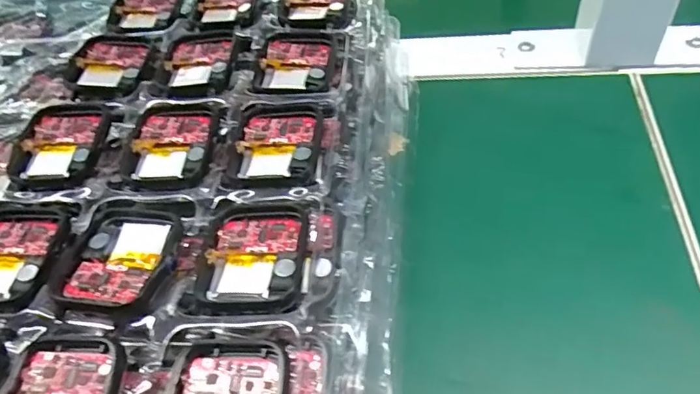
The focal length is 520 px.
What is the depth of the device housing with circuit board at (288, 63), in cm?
25.6
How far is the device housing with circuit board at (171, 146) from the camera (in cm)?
22.9
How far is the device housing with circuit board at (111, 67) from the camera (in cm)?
26.9
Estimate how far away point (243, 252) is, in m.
0.184
